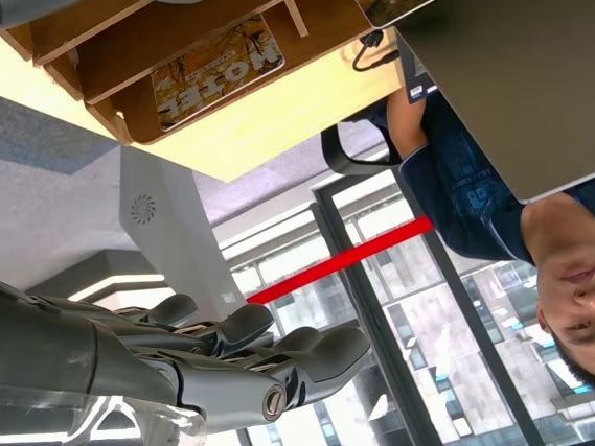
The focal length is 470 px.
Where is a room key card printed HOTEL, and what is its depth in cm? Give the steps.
Position in the image: (237, 55)
Edge pixels: (156, 103), (273, 37)
Apparent size = √((273 - 156)² + (103 - 37)²) = 134 px
True size ≈ 5.5 cm
Distance = focal length × true size / apparent size = 470 × 5.5 / 134 = 19.3 cm
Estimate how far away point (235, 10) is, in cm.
19.6
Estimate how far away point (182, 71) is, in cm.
19.8
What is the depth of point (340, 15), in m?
0.210
